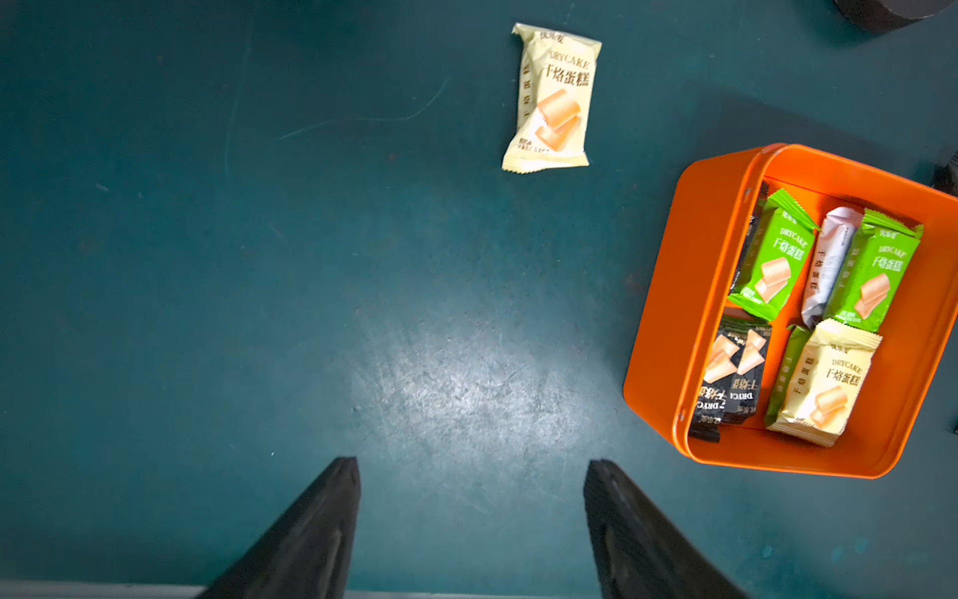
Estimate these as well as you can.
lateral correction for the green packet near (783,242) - Right
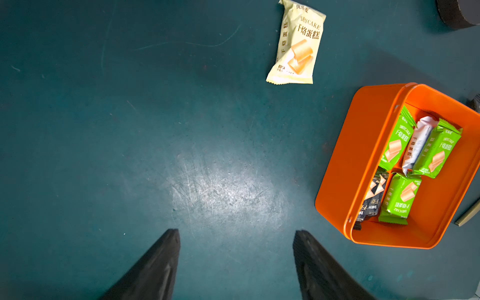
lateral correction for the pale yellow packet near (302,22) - Right
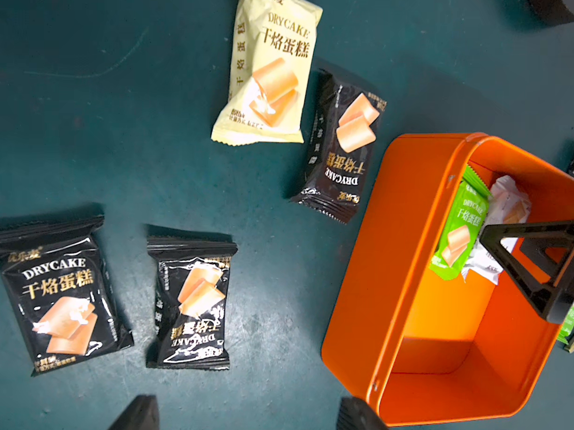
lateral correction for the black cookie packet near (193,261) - Left
